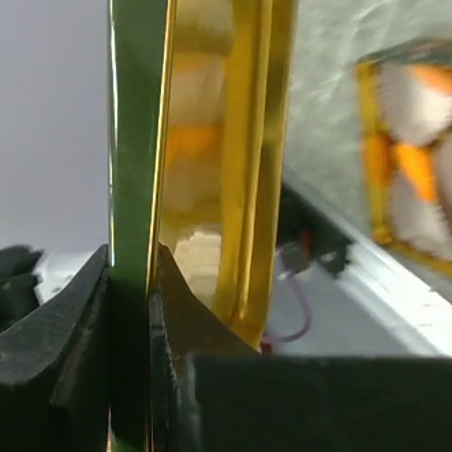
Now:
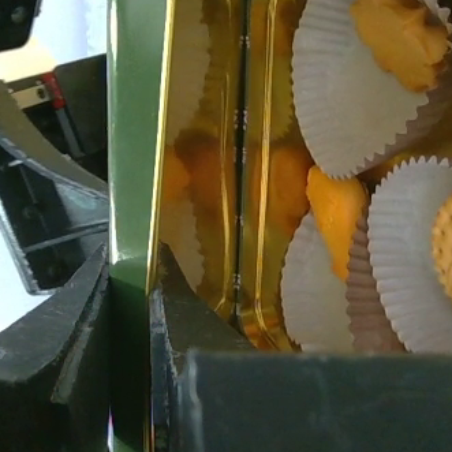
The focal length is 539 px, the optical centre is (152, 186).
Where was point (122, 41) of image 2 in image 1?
moved
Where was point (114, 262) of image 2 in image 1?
moved
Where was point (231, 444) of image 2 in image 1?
on the gripper
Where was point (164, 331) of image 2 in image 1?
on the gripper
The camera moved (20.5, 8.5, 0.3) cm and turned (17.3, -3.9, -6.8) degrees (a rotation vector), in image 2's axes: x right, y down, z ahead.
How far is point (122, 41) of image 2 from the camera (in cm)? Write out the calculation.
In image 1: it moved, so can't triangulate
Estimated depth ≈ 11.1 cm
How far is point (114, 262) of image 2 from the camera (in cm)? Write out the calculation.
In image 1: it moved, so can't triangulate
Estimated depth ≈ 11.6 cm
